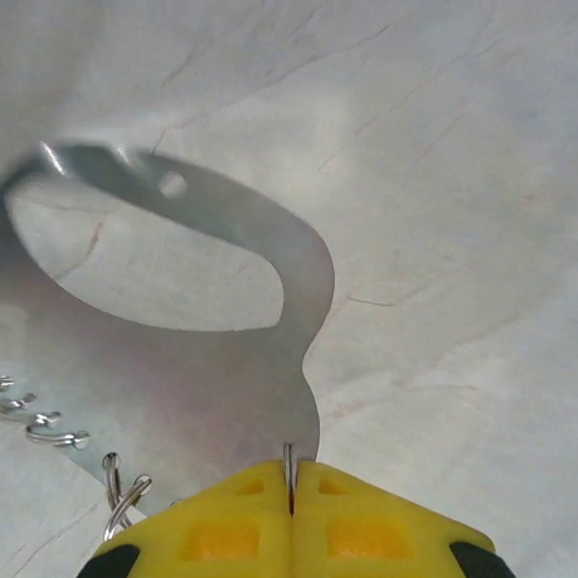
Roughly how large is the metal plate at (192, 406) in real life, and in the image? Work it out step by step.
Physical size ≈ 14.0 cm
Edges: (11, 173), (310, 456)
Size in pixels = √((310 - 11)² + (456 - 173)²) = 412 px
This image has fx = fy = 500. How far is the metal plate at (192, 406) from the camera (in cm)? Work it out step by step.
Depth = focal length · physical size / size in pixels = 500 · 14.0 / 412 = 17.0 cm
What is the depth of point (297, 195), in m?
0.175
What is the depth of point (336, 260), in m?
0.175
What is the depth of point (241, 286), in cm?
17.1
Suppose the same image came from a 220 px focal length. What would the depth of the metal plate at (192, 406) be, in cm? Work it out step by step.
Depth = focal length · physical size / size in pixels = 220 · 14.0 / 412 = 7.5 cm
